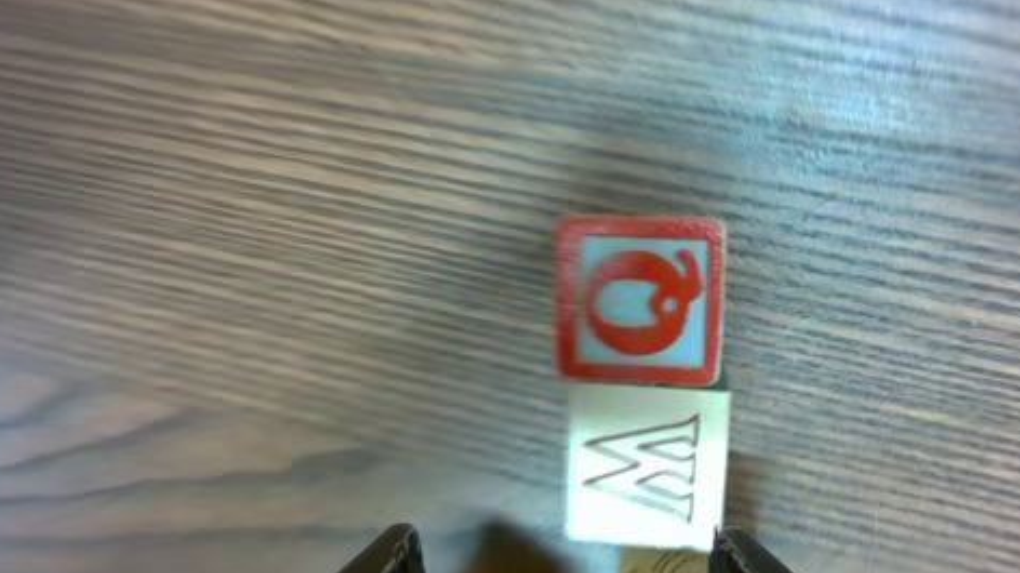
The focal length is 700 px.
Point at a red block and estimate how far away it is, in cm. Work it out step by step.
Location: (638, 277)
Endpoints: (636, 382), (642, 217)
Size in the image = √((642 − 636)² + (382 − 217)²) = 165 px
True size ≈ 2.9 cm
Depth = focal length × true size ÷ size in the image = 700 × 2.9 ÷ 165 = 12.3 cm
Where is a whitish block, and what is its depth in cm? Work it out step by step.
Location: (647, 431)
Endpoints: (569, 462), (725, 470)
Size in the image = √((725 − 569)² + (470 − 462)²) = 156 px
True size ≈ 2.8 cm
Depth = focal length × true size ÷ size in the image = 700 × 2.8 ÷ 156 = 12.6 cm
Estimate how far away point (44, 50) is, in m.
0.169
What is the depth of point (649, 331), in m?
0.125
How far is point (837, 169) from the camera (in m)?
0.146
